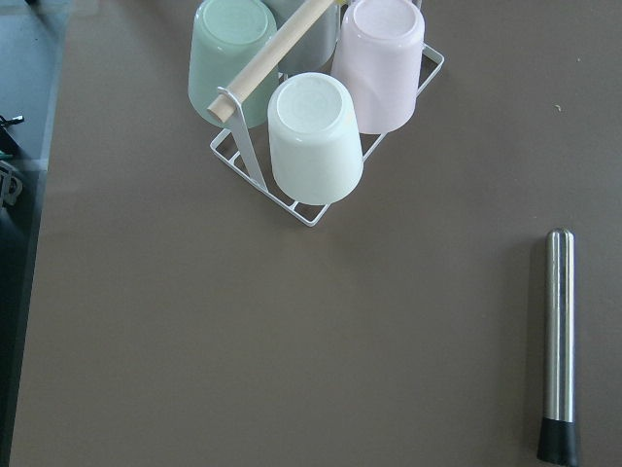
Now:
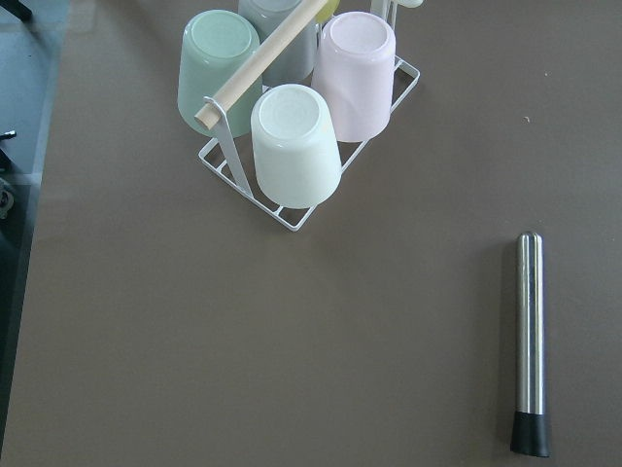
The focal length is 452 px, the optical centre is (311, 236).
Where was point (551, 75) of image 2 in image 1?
[584, 60]
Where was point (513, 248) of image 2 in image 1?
[543, 246]
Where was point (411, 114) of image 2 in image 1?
[434, 102]
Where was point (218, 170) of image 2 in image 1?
[230, 162]
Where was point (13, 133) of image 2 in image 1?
[20, 118]
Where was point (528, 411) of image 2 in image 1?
[556, 418]
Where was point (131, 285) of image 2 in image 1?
[141, 283]
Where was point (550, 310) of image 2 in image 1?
[580, 312]
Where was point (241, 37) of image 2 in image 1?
[257, 21]
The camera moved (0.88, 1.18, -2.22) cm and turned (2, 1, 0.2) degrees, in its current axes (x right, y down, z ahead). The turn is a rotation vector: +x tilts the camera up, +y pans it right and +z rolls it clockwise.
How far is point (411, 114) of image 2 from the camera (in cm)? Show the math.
Same point in image 1: (434, 102)
Lens distortion: small
With the camera's turn undone = (434, 102) rotated by (-2, -1, -0.2) degrees = (424, 119)
Parallax in x = 424 - 411 = 13 px
Pixels from centre = 424 - 311 = 113 px
Depth = (focal length * move right - pixels from centre * move ahead) / parallax = (452 * 0.88 - 113 * (-2.22)) / 13 = (397.76 - (-250.86)) / 13 = 648.62 / 13 = 49.9 cm
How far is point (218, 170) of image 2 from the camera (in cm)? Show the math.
Same point in image 1: (230, 162)
Lens distortion: small
With the camera's turn undone = (230, 162) rotated by (-2, -1, -0.2) degrees = (222, 178)
Parallax in y = 178 - 170 = 8 px, too small to triangulate
Depth: about 47.9 cm
